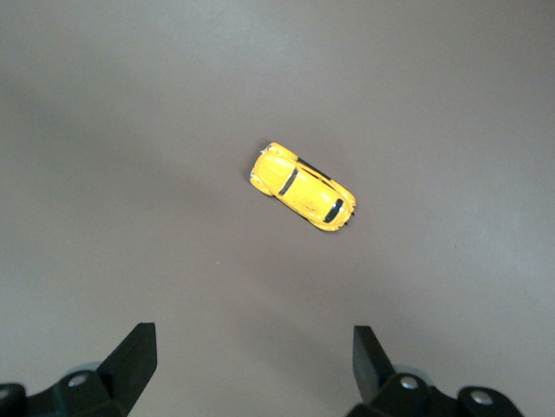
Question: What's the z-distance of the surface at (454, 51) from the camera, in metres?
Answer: 0.312 meters

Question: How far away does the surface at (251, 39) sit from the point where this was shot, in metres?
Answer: 0.324 meters

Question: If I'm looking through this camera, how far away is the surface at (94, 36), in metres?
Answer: 0.334 meters

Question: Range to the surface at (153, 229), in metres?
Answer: 0.361 meters

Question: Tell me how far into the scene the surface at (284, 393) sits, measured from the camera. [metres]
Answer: 0.379 meters

